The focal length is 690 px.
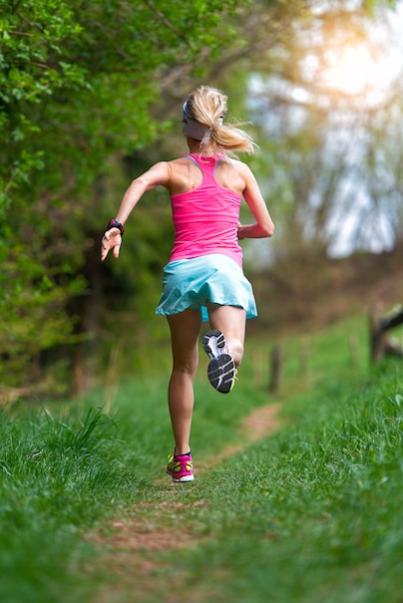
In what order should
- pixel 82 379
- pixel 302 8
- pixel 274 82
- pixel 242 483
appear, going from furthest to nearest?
pixel 274 82
pixel 82 379
pixel 302 8
pixel 242 483

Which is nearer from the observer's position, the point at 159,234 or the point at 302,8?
the point at 302,8

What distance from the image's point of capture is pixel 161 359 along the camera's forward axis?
14.2 m

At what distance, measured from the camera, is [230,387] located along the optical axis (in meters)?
3.42

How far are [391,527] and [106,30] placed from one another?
4.53m

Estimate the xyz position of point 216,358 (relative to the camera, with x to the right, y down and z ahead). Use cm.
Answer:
(8, 28, 341)

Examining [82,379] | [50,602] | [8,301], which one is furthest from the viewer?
[82,379]

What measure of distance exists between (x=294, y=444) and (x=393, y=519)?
2.39 meters

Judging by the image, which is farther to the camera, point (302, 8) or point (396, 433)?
point (302, 8)

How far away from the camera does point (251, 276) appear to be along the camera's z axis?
24.6 meters

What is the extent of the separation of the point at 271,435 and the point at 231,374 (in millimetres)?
3545

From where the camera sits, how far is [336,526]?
2297 millimetres

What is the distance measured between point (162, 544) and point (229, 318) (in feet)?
4.88

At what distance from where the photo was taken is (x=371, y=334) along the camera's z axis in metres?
12.0

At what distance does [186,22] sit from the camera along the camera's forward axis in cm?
539

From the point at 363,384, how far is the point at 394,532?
5.89 m

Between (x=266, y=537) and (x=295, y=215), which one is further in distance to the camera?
(x=295, y=215)

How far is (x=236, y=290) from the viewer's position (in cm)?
367

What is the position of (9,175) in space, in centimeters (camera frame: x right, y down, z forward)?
(-156, -102, 565)

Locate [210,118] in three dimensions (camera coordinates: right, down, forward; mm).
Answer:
(52, -1012, 3830)

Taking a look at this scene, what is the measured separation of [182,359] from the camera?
396 cm

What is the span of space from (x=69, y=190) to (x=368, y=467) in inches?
219

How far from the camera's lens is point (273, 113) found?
16377mm
